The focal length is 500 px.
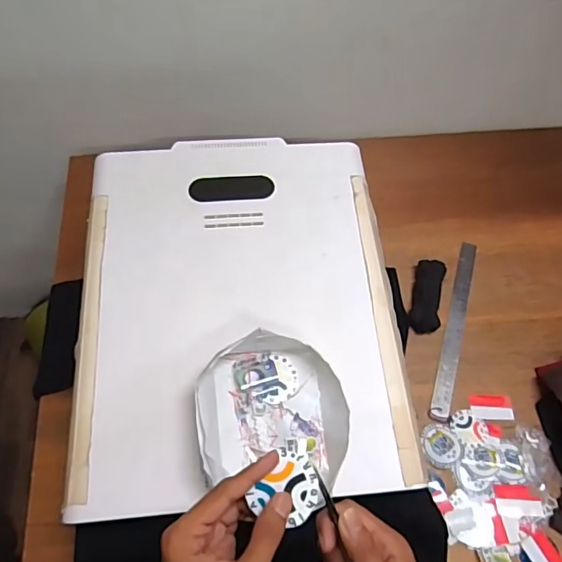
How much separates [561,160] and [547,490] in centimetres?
62.7

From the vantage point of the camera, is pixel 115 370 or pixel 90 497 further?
pixel 115 370

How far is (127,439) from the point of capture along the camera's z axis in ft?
1.870

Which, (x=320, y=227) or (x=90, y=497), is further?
(x=320, y=227)

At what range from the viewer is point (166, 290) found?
659 mm

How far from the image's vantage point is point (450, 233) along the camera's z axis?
92.6 cm

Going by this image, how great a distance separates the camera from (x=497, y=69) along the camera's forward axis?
1125 millimetres

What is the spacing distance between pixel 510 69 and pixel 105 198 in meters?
0.943

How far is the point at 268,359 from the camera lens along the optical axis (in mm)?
594

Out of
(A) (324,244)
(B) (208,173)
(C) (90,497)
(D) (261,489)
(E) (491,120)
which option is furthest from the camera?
(E) (491,120)

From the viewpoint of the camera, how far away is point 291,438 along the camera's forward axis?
56.2 centimetres

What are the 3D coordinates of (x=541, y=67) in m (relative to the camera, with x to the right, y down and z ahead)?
(0.575, -0.471, 1.093)

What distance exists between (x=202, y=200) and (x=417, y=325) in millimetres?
396

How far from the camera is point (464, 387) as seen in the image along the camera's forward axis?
0.774 m

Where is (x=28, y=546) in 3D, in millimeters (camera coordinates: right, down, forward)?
(-330, 347, 647)

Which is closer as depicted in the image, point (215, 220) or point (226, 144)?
point (215, 220)

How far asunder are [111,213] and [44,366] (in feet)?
0.933

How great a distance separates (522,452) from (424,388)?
0.533ft

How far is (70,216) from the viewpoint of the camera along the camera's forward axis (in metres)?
0.898

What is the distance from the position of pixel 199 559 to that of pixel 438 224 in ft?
2.483

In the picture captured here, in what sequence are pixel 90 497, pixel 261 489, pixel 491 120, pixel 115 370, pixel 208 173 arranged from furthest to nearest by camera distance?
1. pixel 491 120
2. pixel 208 173
3. pixel 115 370
4. pixel 90 497
5. pixel 261 489

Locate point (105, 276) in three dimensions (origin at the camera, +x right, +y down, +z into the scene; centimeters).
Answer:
(-23.3, -0.6, 65.7)

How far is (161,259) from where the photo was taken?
2.223 feet
